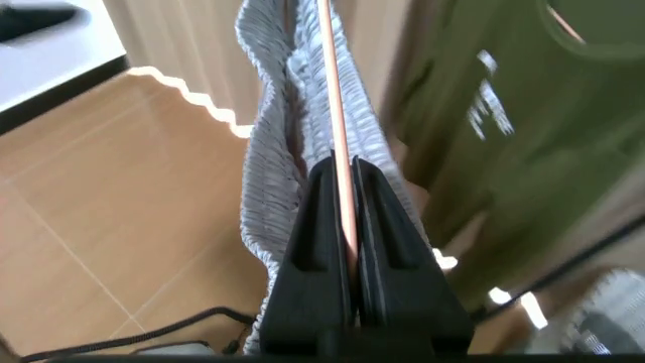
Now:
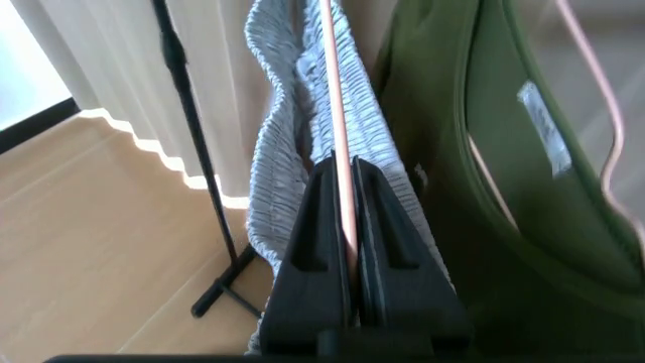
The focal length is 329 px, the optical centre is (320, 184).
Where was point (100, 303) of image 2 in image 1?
[163, 230]
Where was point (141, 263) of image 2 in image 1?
[197, 199]
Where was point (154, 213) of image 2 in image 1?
[205, 158]
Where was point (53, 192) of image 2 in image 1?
[113, 138]
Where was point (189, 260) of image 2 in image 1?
[240, 198]
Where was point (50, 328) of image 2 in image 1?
[123, 248]
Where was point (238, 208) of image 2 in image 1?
hidden
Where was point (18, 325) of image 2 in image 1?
[95, 244]
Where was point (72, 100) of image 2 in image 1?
[124, 57]
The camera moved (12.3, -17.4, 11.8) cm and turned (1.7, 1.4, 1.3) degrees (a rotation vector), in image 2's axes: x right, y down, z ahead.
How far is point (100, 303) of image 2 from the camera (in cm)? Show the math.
In image 1: (163, 230)
Lens distortion: small
Corrected for the turn = (163, 230) rotated by (-1.7, -1.4, -1.3) degrees = (153, 244)
Shift in y = 244 - 303 = -59 px
Pixels from centre = 244 - 184 = 60 px
Depth = (focal length * move down - pixels from centre * move ahead) / shift = (329 * (-17.4) - 60 * 11.8) / (-59) = (-5724.6 - 708) / (-59) = -6432.6 / (-59) = 109.0 cm
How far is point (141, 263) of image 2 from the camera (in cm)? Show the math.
In image 1: (197, 199)
Lens distortion: small
Corrected for the turn = (197, 199) rotated by (-1.7, -1.4, -1.3) degrees = (188, 212)
Shift in y = 212 - 263 = -51 px
Pixels from centre = 212 - 184 = 28 px
Depth = (focal length * move down - pixels from centre * move ahead) / shift = (329 * (-17.4) - 28 * 11.8) / (-51) = (-5724.6 - 330.4) / (-51) = -6055 / (-51) = 118.7 cm
